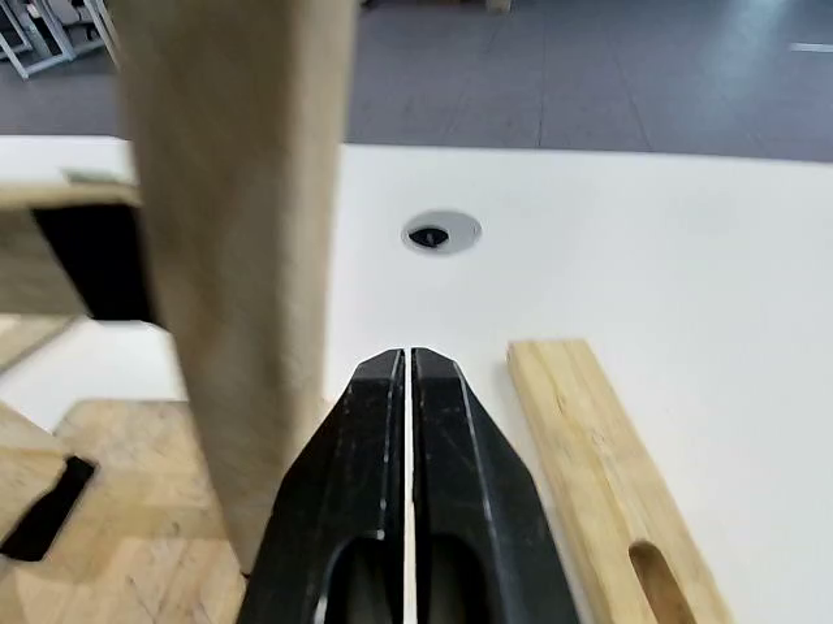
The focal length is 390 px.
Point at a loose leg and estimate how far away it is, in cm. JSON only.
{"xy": [599, 442], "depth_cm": 15.7}
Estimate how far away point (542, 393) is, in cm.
17.5
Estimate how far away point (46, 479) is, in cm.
14.7
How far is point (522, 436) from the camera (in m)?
0.185
